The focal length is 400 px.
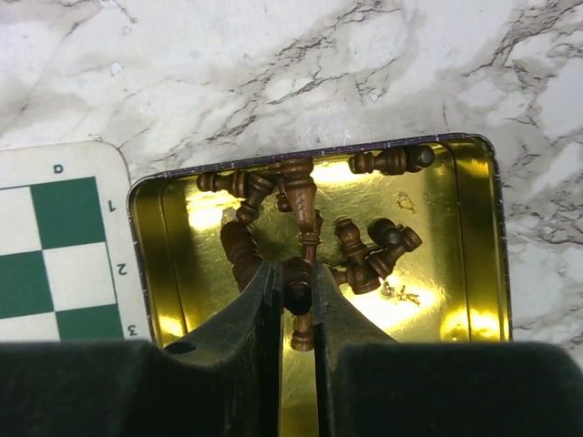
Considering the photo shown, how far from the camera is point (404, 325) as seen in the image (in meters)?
0.237

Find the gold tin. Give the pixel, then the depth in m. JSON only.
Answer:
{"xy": [471, 273], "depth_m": 0.224}

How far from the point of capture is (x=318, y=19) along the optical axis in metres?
0.220

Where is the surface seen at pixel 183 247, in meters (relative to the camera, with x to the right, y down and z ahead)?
(-0.062, 0.016, 0.231)

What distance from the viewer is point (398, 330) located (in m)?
0.238

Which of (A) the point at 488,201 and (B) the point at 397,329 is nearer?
(A) the point at 488,201

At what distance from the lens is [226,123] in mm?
227

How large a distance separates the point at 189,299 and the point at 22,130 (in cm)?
13.3

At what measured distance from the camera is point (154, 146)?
228 mm

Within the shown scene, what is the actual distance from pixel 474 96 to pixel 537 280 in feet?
0.398

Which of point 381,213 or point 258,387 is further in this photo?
point 381,213

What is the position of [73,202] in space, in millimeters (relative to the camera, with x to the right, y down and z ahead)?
(-124, -9, 231)

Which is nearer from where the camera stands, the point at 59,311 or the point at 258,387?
the point at 258,387

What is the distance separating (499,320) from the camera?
0.644 ft

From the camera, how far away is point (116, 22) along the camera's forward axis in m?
0.221

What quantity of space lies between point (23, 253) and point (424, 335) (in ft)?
0.792

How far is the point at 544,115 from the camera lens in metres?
0.226

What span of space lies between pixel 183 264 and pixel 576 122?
0.248m
